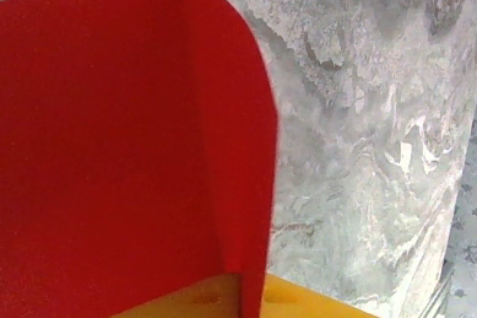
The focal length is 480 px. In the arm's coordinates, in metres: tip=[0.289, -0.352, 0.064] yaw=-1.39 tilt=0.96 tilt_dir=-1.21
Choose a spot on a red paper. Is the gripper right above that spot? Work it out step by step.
Red paper: pixel (55, 152)
Spot straight below the gripper: (98, 232)
Gap right in the picture: about -0.008 m
Gap up in the picture: about 0.023 m
Picture right, in the arm's axes = (cos(yaw), sin(yaw)) = (cos(-1.39), sin(-1.39)) = (0.180, -0.984)
Picture up, in the arm's axes = (-sin(yaw), cos(yaw)) = (0.984, 0.180)
Move = gap right * picture right + gap up * picture up = -0.008 * (0.180, -0.984) + 0.023 * (0.984, 0.180) = (0.021, 0.012) m
Target = tip + move = (0.289, -0.352) + (0.021, 0.012) = (0.310, -0.340) m
Distance to move = sqrt(0.021^2 + 0.012^2) = 0.024 m
Lined up (within 0.02 m)? 0.024 >= 0.02, so no
